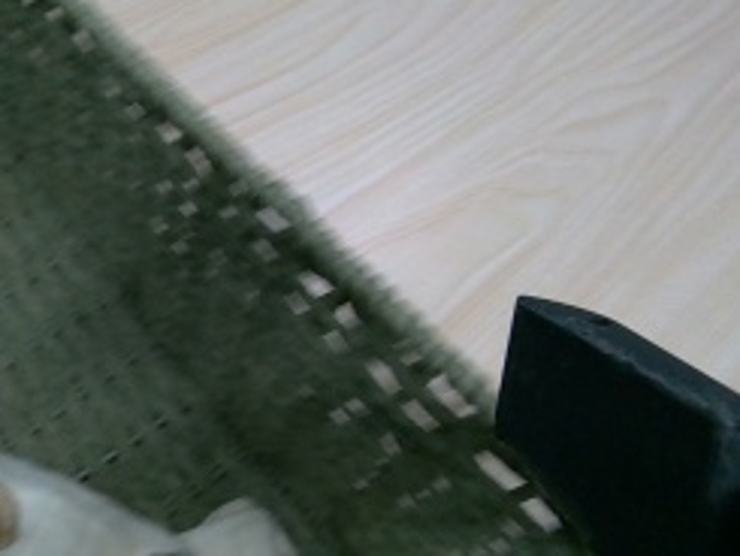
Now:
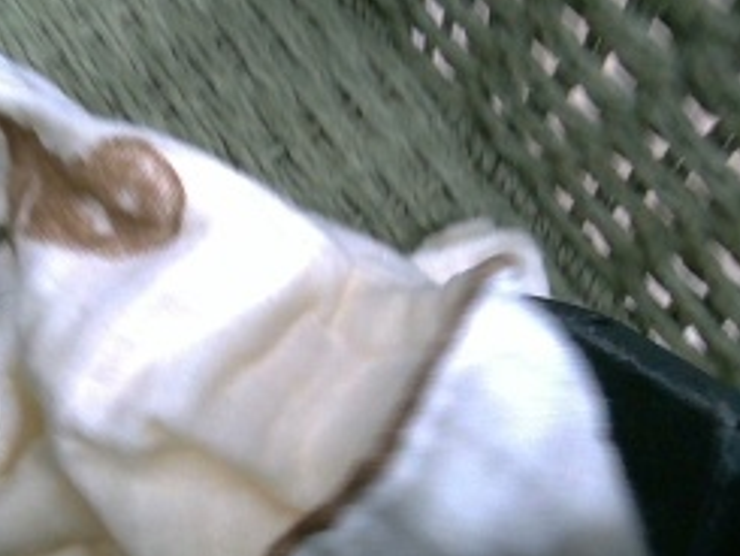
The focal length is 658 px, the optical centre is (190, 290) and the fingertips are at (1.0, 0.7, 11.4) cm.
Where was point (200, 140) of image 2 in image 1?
[53, 454]
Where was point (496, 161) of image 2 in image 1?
[256, 454]
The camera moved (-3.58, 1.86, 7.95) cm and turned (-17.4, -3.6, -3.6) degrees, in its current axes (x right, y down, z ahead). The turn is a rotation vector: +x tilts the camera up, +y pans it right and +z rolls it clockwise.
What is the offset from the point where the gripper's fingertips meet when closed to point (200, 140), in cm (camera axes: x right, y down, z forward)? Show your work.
Same point in image 1: (53, 454)
Lens distortion: small
With the camera's turn undone = (53, 454) rotated by (17.4, 3.6, 3.6) degrees = (95, 243)
Disparity in x = 95 - 200 = -105 px
Pixels from centre = 95 - 190 = -95 px
Depth = (focal length · move right - pixels from centre · move ahead) / disparity = (658 · (-3.58) - (-95) · 7.95) / (-105) = (-2355.64 - (-755.25)) / (-105) = -1600.39 / (-105) = 15.2 cm
Right of the camera = (x - centre x) · depth / focal length = (200 - 190) · 15.2 / 658 = 0.2 cm
Down from the camera = (y - centre y) · depth / focal length = (140 - 290) · 15.2 / 658 = -3.5 cm
From the fingertips = (right, down, depth) - fingertips = (0.2, -3.5, 15.2) - (1.0, 0.7, 11.4) = (-0.8, -4.2, 3.8) cm
If I closed now, would that point be between the fingertips? no
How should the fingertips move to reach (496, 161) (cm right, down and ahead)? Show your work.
Same point in image 1: (256, 454)
Lens distortion: small
With the camera's turn undone = (256, 454) rotated by (17.4, 3.6, 3.6) degrees = (292, 256)
Disparity in x = 292 - 496 = -204 px
Pixels from centre = 292 - 190 = 102 px
Depth = (focal length · move right - pixels from centre · move ahead) / disparity = (658 · (-3.58) - 102 · 7.95) / (-204) = (-2355.64 - 810.9) / (-204) = -3166.54 / (-204) = 15.5 cm
Right of the camera = (x - centre x) · depth / focal length = (496 - 190) · 15.5 / 658 = 7.2 cm
Down from the camera = (y - centre y) · depth / focal length = (161 - 290) · 15.5 / 658 = -3.0 cm
From the fingertips = (right, down, depth) - fingertips = (7.2, -3.0, 15.5) - (1.0, 0.7, 11.4) = (6.2, -3.7, 4.1) cm
If I closed now, would that point be between the fingertips? no
